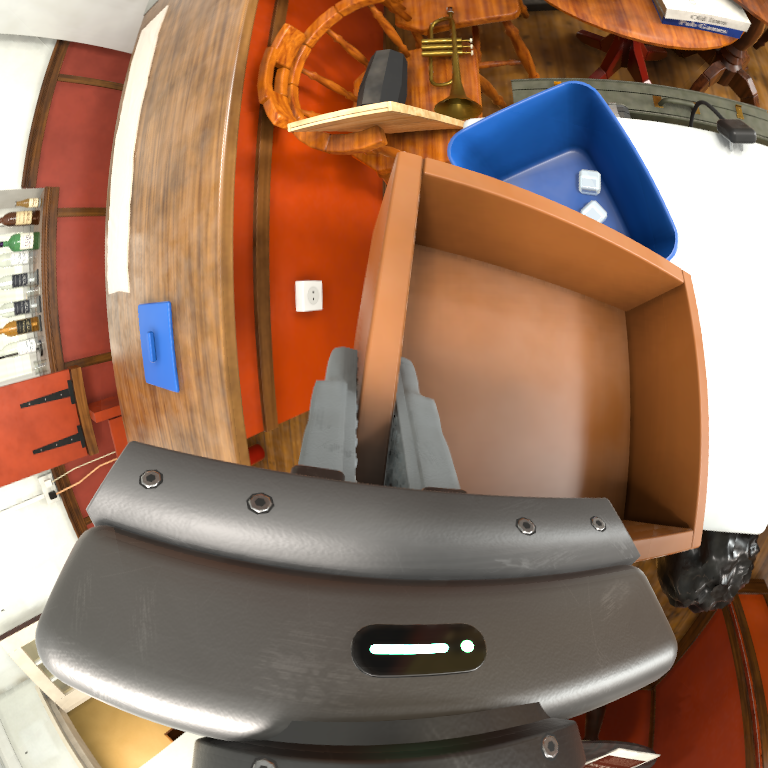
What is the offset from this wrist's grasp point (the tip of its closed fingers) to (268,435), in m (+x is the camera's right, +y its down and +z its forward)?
(-0.672, 0.307, 1.880)

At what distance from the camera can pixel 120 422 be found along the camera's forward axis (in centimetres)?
144.4

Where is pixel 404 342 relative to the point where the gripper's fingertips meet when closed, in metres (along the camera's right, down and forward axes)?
(0.017, -0.016, 0.029)

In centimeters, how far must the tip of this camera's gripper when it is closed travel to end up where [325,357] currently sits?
97.1

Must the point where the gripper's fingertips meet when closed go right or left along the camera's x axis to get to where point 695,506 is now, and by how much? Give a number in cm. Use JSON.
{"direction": "right", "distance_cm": 17.7}

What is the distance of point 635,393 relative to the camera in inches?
8.00

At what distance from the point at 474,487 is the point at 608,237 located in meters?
0.149

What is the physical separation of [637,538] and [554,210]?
160 mm

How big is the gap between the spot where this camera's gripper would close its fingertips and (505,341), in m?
0.087

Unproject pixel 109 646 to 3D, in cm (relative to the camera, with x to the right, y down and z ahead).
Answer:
(-3.4, 3.3, 2.7)

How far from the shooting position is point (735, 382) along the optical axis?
31.1cm

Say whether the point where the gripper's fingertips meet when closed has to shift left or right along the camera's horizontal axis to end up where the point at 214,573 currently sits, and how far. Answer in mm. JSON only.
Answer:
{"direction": "left", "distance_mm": 18}

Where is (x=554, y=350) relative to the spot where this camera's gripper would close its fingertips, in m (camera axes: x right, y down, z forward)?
(0.109, -0.015, 0.047)

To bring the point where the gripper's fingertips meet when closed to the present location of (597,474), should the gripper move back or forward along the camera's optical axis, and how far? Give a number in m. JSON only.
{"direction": "forward", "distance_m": 0.038}

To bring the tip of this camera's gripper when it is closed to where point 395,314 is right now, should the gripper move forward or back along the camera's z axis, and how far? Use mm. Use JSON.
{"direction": "back", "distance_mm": 32}

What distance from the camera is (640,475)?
18.6cm

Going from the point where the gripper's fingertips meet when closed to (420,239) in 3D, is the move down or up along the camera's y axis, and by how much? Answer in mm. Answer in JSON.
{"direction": "up", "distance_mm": 75}

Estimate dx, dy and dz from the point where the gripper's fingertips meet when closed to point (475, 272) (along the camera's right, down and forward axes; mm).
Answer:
(60, -60, 46)

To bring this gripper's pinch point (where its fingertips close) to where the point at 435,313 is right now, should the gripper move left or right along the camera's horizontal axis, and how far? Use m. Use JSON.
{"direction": "right", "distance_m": 0.034}

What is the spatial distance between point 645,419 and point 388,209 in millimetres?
200
